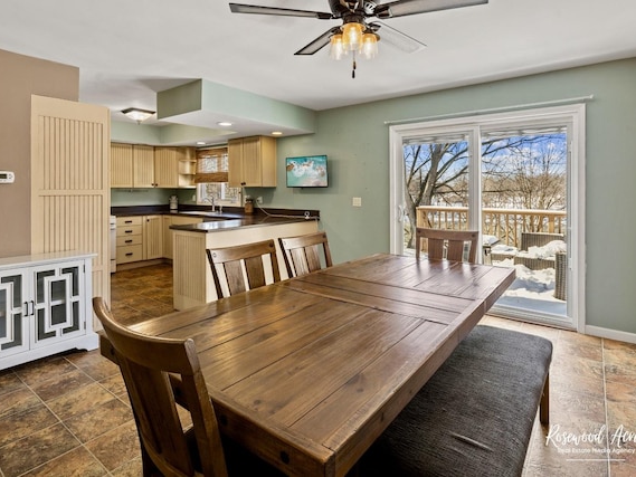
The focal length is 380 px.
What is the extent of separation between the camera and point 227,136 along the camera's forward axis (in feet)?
18.5

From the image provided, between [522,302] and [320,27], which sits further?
[522,302]

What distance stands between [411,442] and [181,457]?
678 millimetres

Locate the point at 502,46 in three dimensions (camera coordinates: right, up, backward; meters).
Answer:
(1.41, 1.47, -2.93)

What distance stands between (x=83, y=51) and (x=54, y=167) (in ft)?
3.11

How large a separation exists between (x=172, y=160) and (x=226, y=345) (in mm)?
6383

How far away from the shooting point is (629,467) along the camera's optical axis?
1778mm

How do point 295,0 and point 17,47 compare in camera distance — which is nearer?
point 295,0

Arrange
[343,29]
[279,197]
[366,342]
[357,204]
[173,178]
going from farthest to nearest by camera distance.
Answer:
[173,178] → [279,197] → [357,204] → [343,29] → [366,342]

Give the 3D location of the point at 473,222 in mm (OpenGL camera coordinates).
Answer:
(1631, 164, -4022)

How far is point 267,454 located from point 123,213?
21.2ft

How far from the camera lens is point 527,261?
12.8 feet

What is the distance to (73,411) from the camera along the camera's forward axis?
2.17 metres

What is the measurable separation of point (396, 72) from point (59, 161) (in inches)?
119

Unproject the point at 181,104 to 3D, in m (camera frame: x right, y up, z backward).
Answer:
(-1.42, 1.39, -3.92)

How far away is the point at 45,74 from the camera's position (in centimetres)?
310

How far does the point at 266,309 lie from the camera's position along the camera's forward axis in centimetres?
159

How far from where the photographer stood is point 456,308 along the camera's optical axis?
1.61 m

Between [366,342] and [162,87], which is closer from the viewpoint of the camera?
[366,342]

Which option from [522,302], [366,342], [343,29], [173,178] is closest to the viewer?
[366,342]

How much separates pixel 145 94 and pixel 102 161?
1.32m

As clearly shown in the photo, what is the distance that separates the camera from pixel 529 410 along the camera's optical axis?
139 cm

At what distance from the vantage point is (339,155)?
4939 millimetres
